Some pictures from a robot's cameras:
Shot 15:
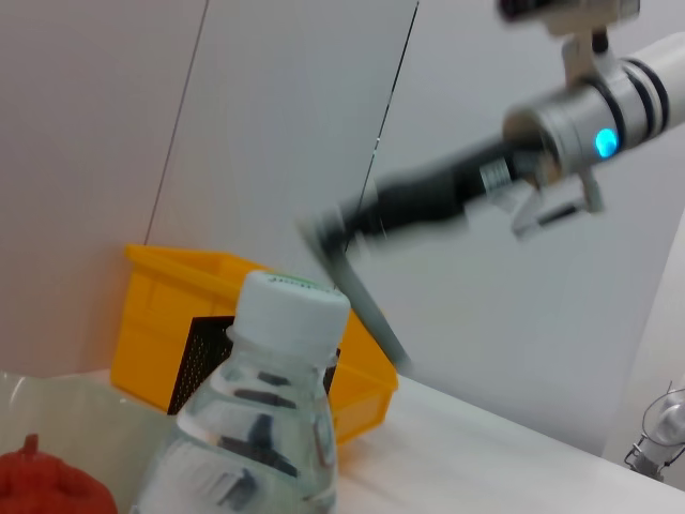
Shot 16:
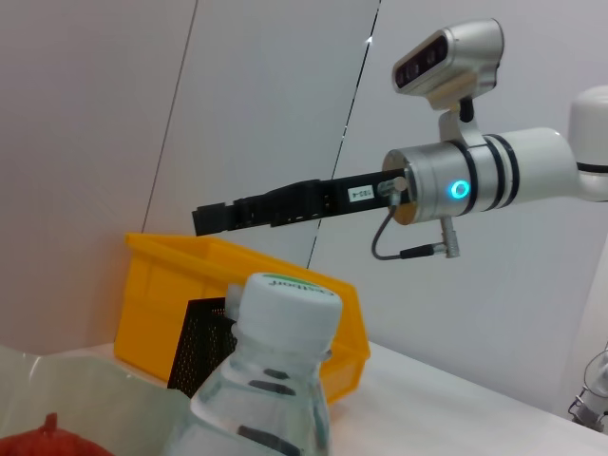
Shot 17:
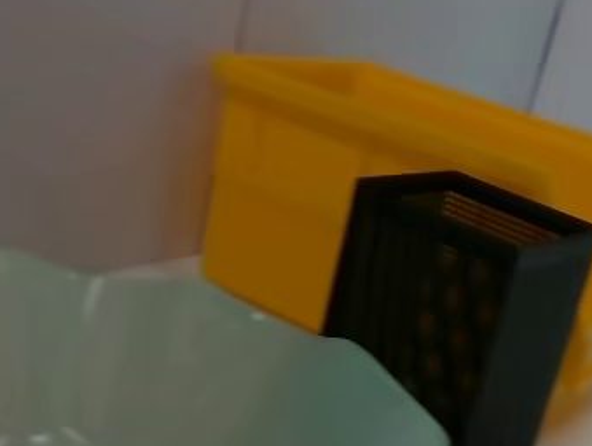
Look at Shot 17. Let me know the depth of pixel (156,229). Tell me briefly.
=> About 568 mm from the camera.
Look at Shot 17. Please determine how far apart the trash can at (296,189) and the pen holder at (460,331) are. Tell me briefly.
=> ~167 mm
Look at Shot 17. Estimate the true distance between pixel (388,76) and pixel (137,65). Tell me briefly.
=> Close to 175 mm.
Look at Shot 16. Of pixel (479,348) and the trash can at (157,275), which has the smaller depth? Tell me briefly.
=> The trash can at (157,275), by the look of it.
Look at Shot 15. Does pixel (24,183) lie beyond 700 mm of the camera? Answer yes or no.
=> No
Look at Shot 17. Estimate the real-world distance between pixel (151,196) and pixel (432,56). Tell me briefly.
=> roughly 276 mm
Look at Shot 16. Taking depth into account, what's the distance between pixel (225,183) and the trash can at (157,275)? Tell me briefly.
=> Around 190 mm.
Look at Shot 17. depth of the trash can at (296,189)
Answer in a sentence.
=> Its depth is about 520 mm.
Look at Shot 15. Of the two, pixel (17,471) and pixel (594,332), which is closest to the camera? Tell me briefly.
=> Pixel (17,471), by the look of it.
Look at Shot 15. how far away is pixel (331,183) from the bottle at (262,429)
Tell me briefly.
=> Best guess: 694 mm.
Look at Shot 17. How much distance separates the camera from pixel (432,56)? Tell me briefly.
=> Looks like 747 mm.
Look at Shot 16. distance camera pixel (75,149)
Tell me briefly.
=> 481 mm or so.
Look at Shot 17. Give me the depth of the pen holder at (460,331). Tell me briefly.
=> Close to 373 mm.
